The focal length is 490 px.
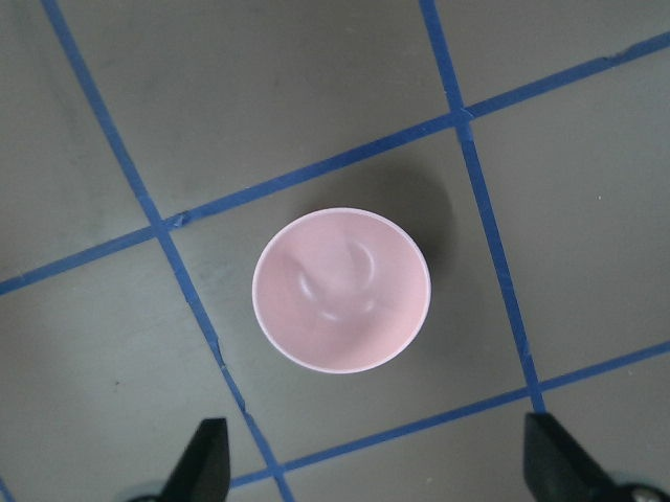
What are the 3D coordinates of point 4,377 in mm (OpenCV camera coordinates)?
(-278, 104, 404)

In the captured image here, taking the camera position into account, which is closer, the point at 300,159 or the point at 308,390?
the point at 300,159

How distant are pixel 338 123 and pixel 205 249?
0.14 meters

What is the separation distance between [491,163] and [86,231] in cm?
30.7

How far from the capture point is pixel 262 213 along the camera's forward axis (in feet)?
1.20

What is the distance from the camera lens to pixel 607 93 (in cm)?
34.0

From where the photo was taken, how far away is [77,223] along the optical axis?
36.6 cm

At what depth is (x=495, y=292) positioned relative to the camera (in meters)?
0.39

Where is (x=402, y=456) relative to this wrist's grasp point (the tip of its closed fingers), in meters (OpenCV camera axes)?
(0.047, 0.124, 0.271)

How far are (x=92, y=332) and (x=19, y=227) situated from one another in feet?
0.32

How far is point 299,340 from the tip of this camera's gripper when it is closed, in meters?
0.20

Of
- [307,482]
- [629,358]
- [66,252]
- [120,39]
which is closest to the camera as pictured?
[120,39]

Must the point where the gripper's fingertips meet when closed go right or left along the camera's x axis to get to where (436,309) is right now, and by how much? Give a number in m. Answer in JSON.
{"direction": "right", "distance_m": 0.068}

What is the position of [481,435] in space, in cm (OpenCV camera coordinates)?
(12.7, 16.0, 42.5)

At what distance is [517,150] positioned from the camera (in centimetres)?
35.2

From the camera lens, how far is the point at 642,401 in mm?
415

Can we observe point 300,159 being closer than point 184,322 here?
Yes

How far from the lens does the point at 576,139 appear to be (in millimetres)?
350

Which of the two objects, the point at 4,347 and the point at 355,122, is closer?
the point at 355,122

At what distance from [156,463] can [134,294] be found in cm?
16.3

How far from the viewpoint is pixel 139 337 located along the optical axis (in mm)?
395

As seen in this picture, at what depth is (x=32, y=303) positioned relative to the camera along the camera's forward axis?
0.39 m

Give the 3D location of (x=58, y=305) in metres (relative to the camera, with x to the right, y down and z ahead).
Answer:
(-0.221, 0.042, 0.386)

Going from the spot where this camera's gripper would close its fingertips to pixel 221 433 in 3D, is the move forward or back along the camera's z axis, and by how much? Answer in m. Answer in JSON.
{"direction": "back", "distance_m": 0.023}

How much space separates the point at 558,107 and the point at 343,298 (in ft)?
0.69

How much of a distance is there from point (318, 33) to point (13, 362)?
358 millimetres

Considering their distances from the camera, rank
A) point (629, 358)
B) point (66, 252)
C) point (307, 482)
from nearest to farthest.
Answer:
point (66, 252) < point (629, 358) < point (307, 482)
